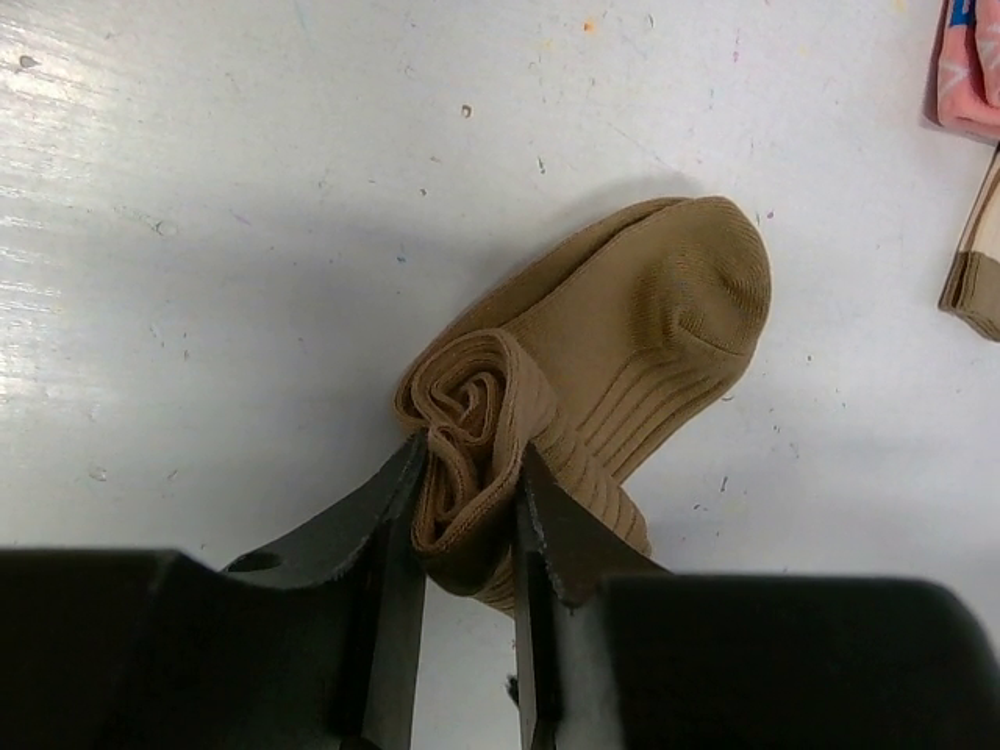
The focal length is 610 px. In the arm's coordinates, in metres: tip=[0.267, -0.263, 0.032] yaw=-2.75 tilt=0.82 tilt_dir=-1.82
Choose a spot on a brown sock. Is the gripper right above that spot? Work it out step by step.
Brown sock: at (619, 335)
Going straight down, the gripper lands at: (430, 424)
Offset right in the picture: about 0.054 m
Offset up in the picture: about 0.022 m
Picture right, in the arm's axes = (cos(yaw), sin(yaw)) = (cos(-2.75), sin(-2.75)) = (-0.924, -0.382)
Picture up, in the arm's axes = (-sin(yaw), cos(yaw)) = (0.382, -0.924)
Move = offset right * picture right + offset up * picture up = 0.054 * (-0.924, -0.382) + 0.022 * (0.382, -0.924) = (-0.041, -0.041) m
New position = tip + move = (0.267, -0.263) + (-0.041, -0.041) = (0.226, -0.304) m
Distance to move = sqrt((-0.041)^2 + (-0.041)^2) = 0.058 m
Lined up (within 0.02 m)? 0.058 >= 0.02, so no
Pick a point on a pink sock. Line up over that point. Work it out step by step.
Pink sock: at (963, 110)
Going straight down, the gripper lands at: (430, 424)
Offset right in the picture: about 0.219 m
Offset up in the picture: about 0.098 m
Picture right, in the arm's axes = (cos(yaw), sin(yaw)) = (cos(-2.75), sin(-2.75)) = (-0.924, -0.382)
Picture up, in the arm's axes = (-sin(yaw), cos(yaw)) = (0.382, -0.924)
Move = offset right * picture right + offset up * picture up = 0.219 * (-0.924, -0.382) + 0.098 * (0.382, -0.924) = (-0.165, -0.174) m
New position = tip + move = (0.267, -0.263) + (-0.165, -0.174) = (0.102, -0.437) m
Distance to move = sqrt((-0.165)^2 + (-0.174)^2) = 0.240 m
Lined up before the move (within 0.02 m)? 0.240 >= 0.02, so no
